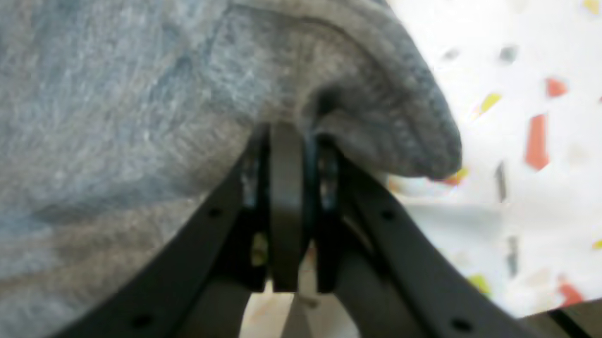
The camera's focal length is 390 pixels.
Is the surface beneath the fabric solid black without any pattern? No, it is white with multicoloured specks.
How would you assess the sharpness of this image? The image is rather blurry, with soft edges and little fine detail.
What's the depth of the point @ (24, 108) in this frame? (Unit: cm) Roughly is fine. About 14 cm
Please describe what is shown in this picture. A dark gripper is positioned at a bunched piece of grey fabric, which lies on a white surface scattered with colourful specks.
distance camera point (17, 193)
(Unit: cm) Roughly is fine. About 14 cm
